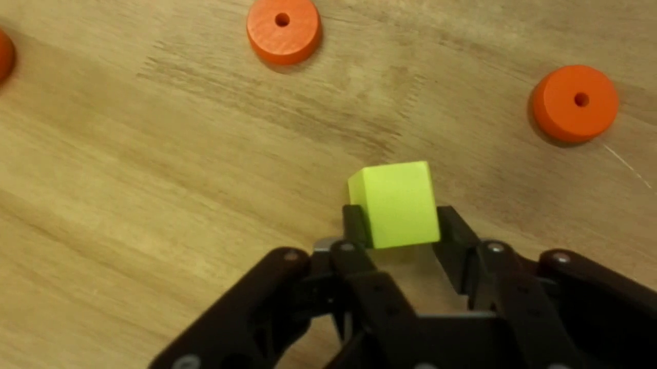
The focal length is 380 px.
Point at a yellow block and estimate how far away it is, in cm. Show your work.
Position in the image: (399, 197)
Endpoints: (387, 164), (398, 246)
Span in the image = √((398 - 387)² + (246 - 164)²) = 83 px
Actual span ≈ 3.3 cm
Distance from the camera = focal length · actual span / span in the image = 380 · 3.3 / 83 = 15.1 cm
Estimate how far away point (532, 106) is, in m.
0.187
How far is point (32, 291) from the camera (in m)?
0.178
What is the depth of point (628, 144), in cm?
18.5
